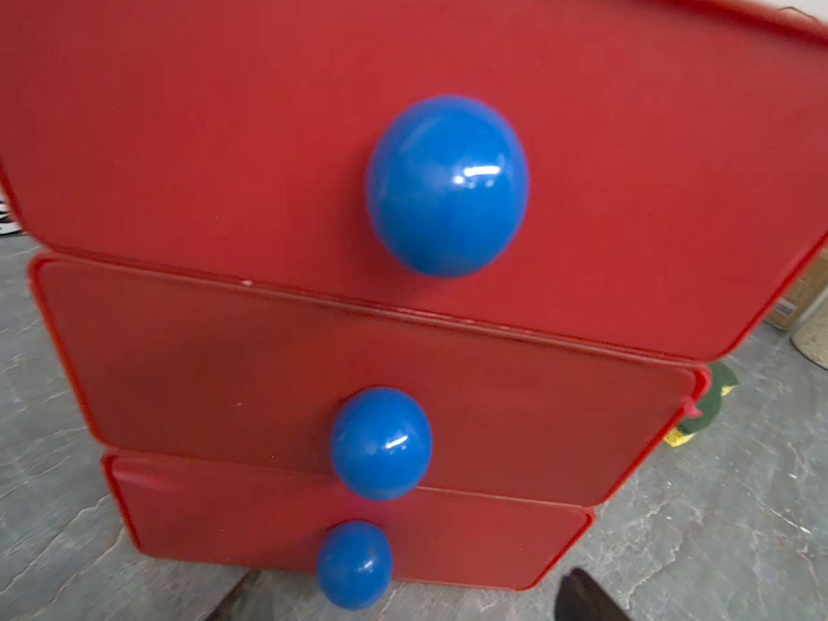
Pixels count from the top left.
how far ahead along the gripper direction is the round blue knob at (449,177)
1.4 centimetres
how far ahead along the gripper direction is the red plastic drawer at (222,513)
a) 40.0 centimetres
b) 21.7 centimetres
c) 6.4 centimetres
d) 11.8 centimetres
c) 6.4 centimetres
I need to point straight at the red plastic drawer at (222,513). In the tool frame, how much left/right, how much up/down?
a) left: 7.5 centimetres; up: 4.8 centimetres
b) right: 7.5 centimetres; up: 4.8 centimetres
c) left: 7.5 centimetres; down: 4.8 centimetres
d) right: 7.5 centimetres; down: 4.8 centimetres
c) left: 7.5 centimetres; down: 4.8 centimetres
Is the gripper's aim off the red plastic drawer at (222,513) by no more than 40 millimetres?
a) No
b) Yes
a) No
